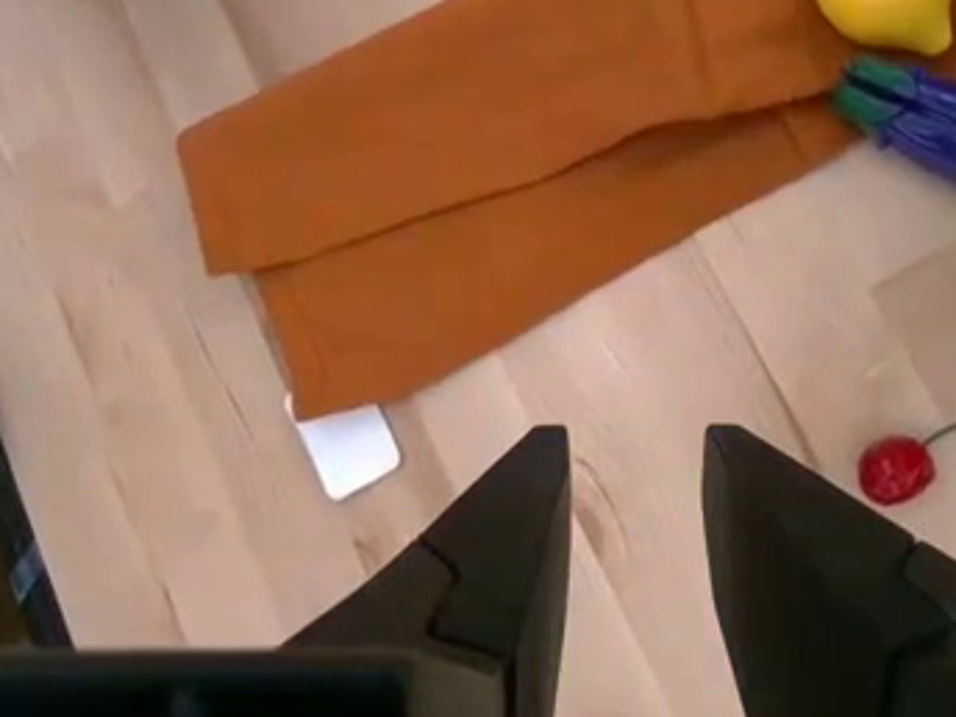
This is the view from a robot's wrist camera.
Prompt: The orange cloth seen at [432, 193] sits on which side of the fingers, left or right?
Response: For the orange cloth seen at [432, 193], it's left.

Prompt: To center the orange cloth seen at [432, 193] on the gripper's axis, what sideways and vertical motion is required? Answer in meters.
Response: To center the orange cloth seen at [432, 193] on the tool axis, the gripper moves 0.065 meters left and 0.030 meters down.

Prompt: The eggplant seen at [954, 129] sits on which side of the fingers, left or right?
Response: For the eggplant seen at [954, 129], it's right.

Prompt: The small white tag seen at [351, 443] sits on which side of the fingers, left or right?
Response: For the small white tag seen at [351, 443], it's left.

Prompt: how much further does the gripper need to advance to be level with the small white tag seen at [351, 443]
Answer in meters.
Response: 0.236 meters or so.

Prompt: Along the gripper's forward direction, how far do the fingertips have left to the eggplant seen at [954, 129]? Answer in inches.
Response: Looks like 8.5 inches.

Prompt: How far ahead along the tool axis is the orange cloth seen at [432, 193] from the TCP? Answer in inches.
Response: 10.7 inches or so.

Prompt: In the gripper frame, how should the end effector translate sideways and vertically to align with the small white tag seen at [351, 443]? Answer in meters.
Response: Aligning the claw with the small white tag seen at [351, 443] in the gripper's frame takes 0.099 meters left and 0.128 meters down.

